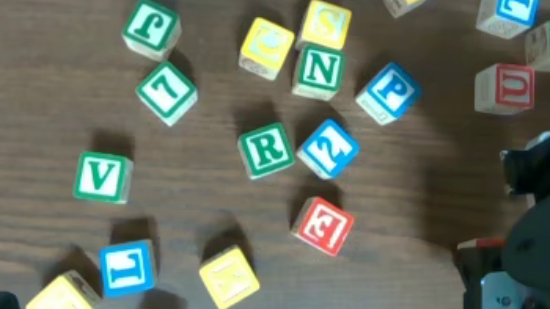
<question>If the arm picks up objects in order from the right of the image to the left, which does it grab first, the yellow-faced cube at (63, 305) or the yellow cube at (227, 273)? Answer in JSON.</question>
<answer>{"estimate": "the yellow cube"}</answer>
<question>In image pixel coordinates, with x growing rightward, does the yellow-faced cube at (63, 305) have a larger x value than the yellow cube at (227, 273)? Answer in JSON.</question>
<answer>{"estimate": "no"}</answer>
